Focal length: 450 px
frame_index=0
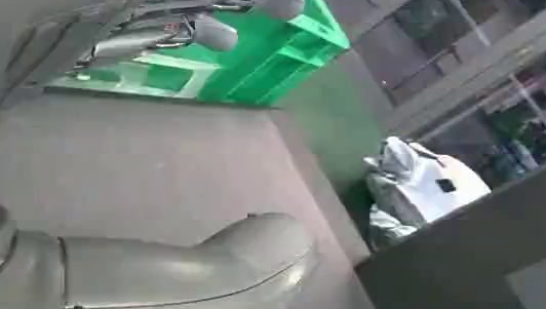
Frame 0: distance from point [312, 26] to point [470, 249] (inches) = 7.9
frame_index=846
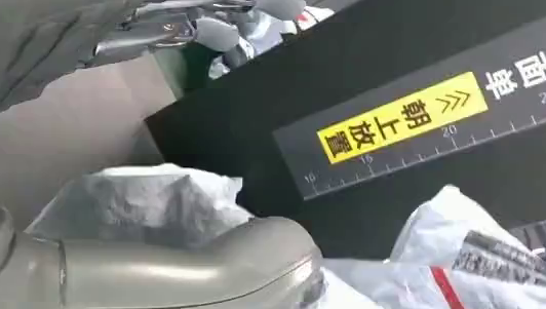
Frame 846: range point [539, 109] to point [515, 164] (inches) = 1.3
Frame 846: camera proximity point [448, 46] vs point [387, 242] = point [448, 46]
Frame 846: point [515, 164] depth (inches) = 9.9
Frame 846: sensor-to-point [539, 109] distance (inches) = 9.3
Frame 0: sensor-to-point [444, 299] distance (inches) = 13.2
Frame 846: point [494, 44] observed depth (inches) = 9.2
